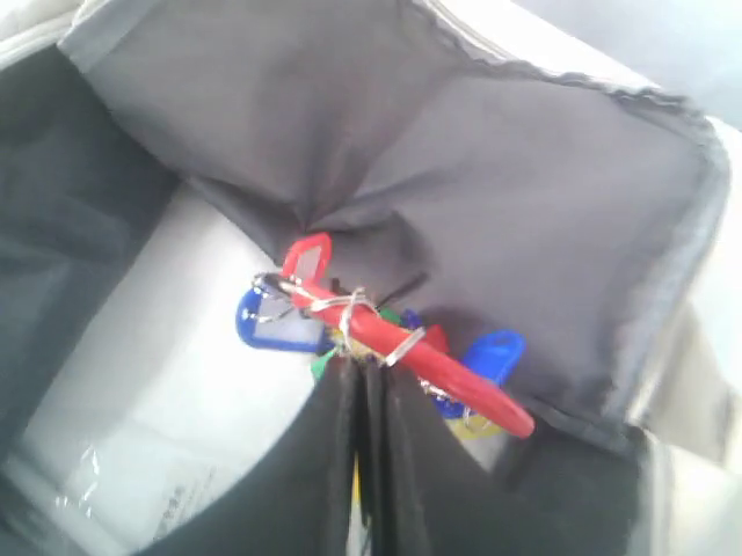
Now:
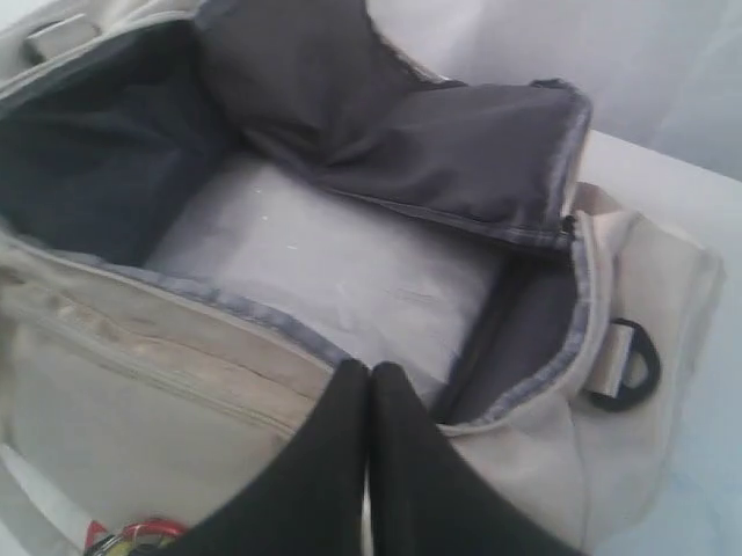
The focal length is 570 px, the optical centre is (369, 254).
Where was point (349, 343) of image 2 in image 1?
hidden
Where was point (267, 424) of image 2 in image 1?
out of view
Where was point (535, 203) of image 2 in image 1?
[594, 384]
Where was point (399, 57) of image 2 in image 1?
[438, 19]
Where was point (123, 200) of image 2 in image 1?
out of view
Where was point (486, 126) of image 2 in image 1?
[543, 228]
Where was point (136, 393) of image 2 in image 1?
out of view
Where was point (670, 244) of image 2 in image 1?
out of view
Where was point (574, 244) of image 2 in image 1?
[637, 552]
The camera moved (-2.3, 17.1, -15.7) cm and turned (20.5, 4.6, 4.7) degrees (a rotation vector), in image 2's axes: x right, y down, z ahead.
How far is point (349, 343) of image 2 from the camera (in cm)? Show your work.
Match in image 1: hidden, so can't triangulate
Depth: about 37.2 cm
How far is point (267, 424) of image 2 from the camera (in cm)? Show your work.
Match in image 1: out of view, so can't triangulate
Depth: about 29.6 cm
